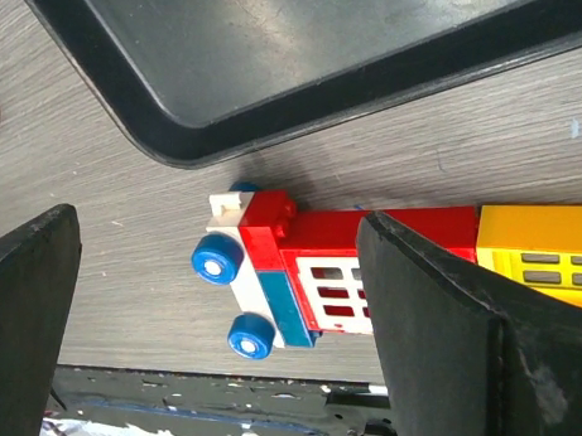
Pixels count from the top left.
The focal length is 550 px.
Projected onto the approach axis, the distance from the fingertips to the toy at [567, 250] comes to 3.3 centimetres.
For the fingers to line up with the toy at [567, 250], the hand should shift 14.6 centimetres right.
